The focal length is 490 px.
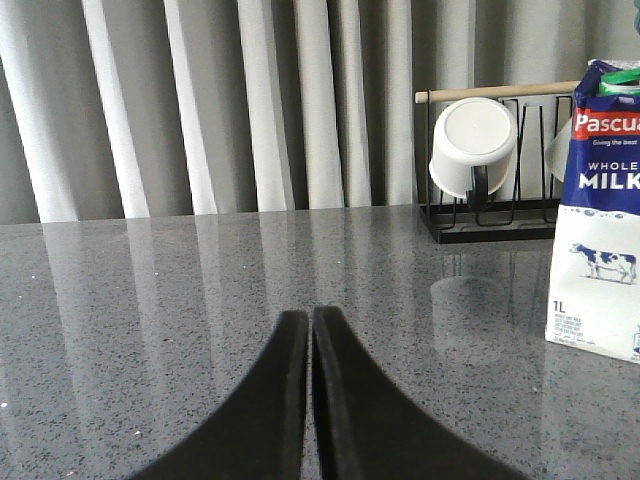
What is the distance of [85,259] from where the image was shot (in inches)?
25.01

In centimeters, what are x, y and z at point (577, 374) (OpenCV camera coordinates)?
(17.4, 10.6, 33.5)

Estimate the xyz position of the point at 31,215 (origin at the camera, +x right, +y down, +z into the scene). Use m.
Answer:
(-0.502, -0.004, 0.858)

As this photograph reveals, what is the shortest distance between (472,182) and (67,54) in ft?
2.148

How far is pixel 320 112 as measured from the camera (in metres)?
0.762

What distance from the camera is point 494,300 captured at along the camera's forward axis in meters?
0.448

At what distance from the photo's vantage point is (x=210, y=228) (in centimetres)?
73.1

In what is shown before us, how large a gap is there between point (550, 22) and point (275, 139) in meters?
0.427

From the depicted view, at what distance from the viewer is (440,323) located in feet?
1.359

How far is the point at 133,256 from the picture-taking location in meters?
0.635

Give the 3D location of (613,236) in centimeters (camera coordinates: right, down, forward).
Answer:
(19.3, 1.2, 32.6)

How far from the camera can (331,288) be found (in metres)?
0.496

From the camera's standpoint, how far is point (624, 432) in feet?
0.922

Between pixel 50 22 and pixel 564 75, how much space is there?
77.7 centimetres

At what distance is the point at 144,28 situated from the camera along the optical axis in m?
0.764

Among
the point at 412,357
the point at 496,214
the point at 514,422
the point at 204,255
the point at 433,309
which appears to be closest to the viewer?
the point at 514,422

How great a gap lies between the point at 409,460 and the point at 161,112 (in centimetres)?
81.6

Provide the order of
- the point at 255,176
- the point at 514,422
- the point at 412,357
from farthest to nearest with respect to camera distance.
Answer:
the point at 255,176 → the point at 412,357 → the point at 514,422

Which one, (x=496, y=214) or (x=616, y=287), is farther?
(x=496, y=214)

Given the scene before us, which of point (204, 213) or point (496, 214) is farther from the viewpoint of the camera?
point (204, 213)

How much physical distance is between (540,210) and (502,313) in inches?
12.76

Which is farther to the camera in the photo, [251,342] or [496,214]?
[496,214]

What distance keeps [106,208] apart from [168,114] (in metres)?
0.205
